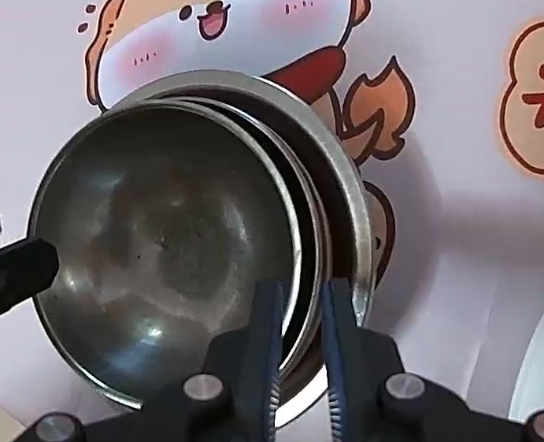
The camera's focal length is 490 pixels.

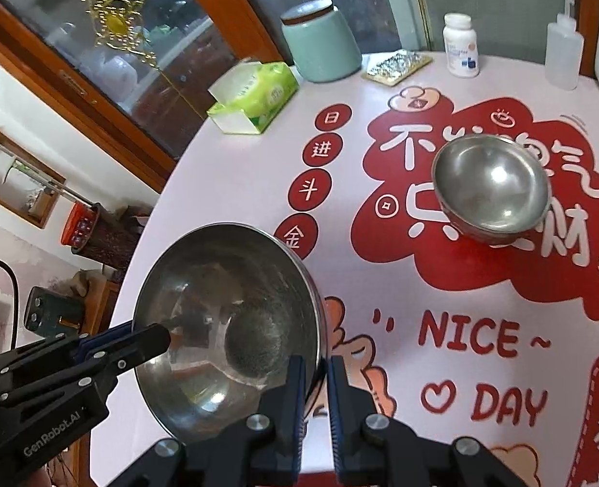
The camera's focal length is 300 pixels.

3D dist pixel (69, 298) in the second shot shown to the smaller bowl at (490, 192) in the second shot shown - 1589 millimeters
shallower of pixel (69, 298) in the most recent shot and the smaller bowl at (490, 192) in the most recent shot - The smaller bowl at (490, 192) in the most recent shot
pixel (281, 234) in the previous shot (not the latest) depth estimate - 152 millimeters
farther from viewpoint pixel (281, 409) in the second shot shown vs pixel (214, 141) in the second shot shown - Pixel (214, 141) in the second shot shown
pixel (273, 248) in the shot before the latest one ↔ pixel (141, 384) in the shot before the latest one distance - 67 millimeters
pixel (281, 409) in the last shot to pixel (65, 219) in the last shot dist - 1558 millimeters
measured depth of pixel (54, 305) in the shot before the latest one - 168 millimeters
